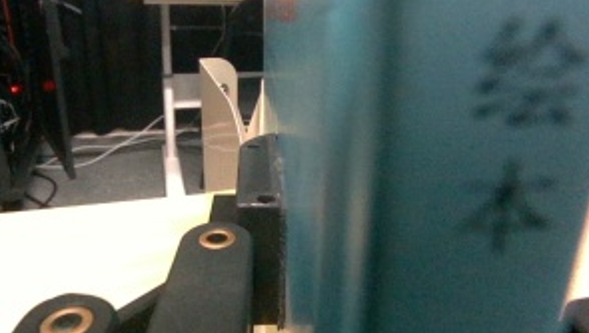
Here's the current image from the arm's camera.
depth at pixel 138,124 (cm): 201.4
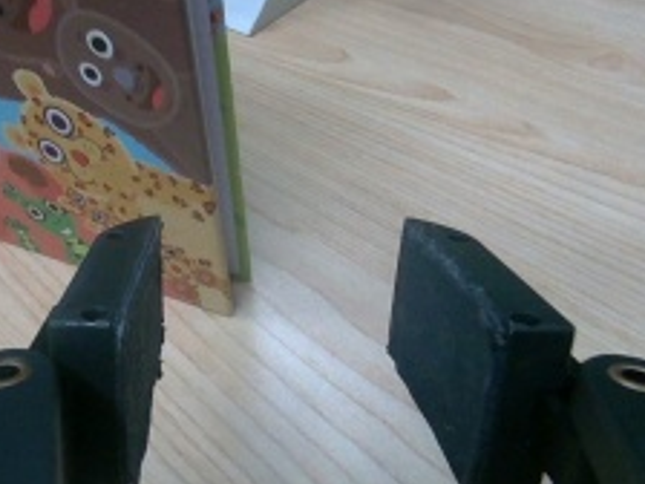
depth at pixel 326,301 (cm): 19.5
